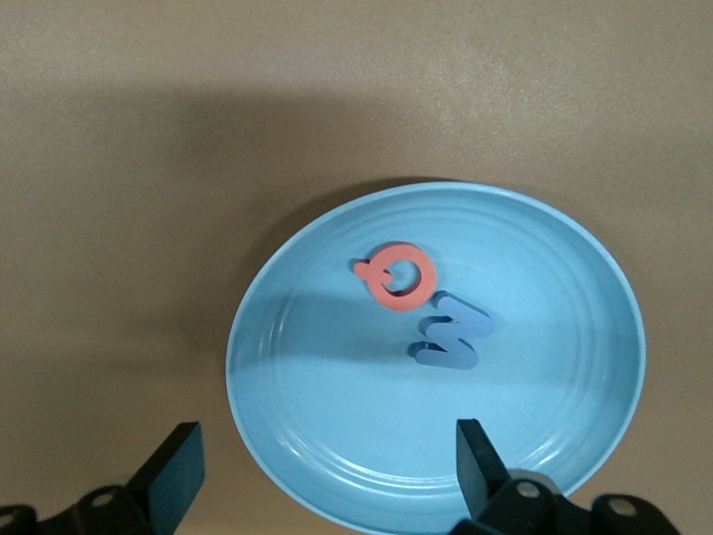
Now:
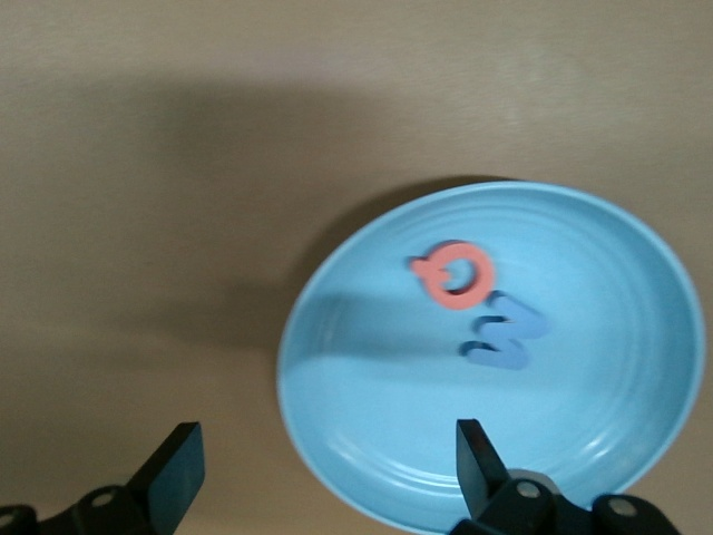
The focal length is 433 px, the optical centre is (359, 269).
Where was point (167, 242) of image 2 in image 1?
[118, 248]
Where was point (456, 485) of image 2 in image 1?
[414, 486]
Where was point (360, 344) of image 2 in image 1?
[310, 346]
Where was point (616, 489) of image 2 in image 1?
[567, 490]
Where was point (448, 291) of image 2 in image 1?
[392, 292]
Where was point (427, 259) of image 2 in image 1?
[369, 260]
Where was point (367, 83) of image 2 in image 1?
[302, 88]
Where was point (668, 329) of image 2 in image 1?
[613, 325]
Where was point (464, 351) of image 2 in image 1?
[411, 352]
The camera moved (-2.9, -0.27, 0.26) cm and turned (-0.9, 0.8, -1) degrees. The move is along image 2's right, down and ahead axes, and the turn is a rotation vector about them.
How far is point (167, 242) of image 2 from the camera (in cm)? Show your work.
Same point in image 1: (118, 248)
Lens distortion: small
With the camera's turn undone = (118, 248) rotated by (0.9, -0.8, 1) degrees = (110, 237)
Disparity in x = 110 - 167 = -57 px
Pixels from centre = 110 - 359 = -249 px
Depth = (focal length · move right - pixels from centre · move ahead) / disparity = (433 · (-2.9) - (-249) · 0.26) / (-57) = (-1255.7 - (-64.74)) / (-57) = -1190.96 / (-57) = 20.9 cm
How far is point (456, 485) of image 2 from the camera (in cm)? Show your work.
Same point in image 1: (414, 486)
Lens distortion: small
With the camera's turn undone = (414, 486) rotated by (0.9, -0.8, 1) degrees = (404, 478)
Disparity in x = 404 - 456 = -52 px
Pixels from centre = 404 - 359 = 45 px
Depth = (focal length · move right - pixels from centre · move ahead) / disparity = (433 · (-2.9) - 45 · 0.26) / (-52) = (-1255.7 - 11.7) / (-52) = -1267.4 / (-52) = 24.4 cm
